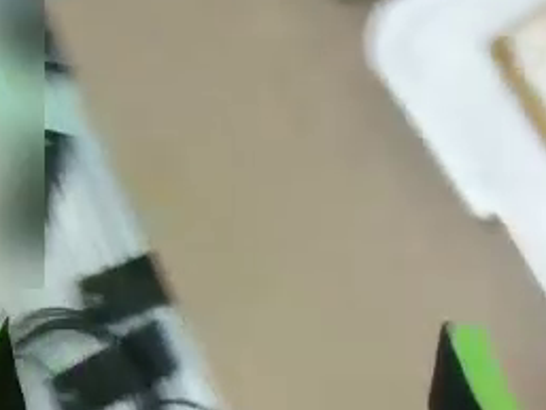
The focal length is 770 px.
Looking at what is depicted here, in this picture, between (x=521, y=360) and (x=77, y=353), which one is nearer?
(x=521, y=360)

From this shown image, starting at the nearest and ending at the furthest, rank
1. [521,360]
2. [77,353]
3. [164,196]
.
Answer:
1. [521,360]
2. [164,196]
3. [77,353]

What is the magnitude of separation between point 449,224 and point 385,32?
6.08 inches

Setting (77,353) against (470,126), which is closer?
(470,126)

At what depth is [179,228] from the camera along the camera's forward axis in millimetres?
643

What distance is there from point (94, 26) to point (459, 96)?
36.7cm

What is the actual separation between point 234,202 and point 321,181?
0.08 meters

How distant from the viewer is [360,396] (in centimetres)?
55.7

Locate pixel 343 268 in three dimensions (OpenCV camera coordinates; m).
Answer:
(0.054, 0.049, 0.585)

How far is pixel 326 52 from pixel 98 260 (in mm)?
367

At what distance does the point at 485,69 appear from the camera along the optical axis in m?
0.57

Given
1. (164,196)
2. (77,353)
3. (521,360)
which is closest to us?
(521,360)

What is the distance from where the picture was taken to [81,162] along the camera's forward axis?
2.875ft

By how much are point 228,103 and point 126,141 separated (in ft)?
0.34

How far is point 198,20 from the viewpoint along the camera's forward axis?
0.68 m

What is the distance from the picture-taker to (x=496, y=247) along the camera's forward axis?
21.47 inches

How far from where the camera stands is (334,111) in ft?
2.02

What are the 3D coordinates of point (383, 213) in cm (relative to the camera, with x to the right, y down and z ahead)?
(8.4, 0.7, 58.3)

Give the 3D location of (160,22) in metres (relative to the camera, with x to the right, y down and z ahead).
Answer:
(-0.104, -0.170, 0.699)

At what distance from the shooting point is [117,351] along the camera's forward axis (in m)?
0.78

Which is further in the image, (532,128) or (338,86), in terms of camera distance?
(338,86)

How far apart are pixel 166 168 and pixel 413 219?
8.66 inches

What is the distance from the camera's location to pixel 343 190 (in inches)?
23.59
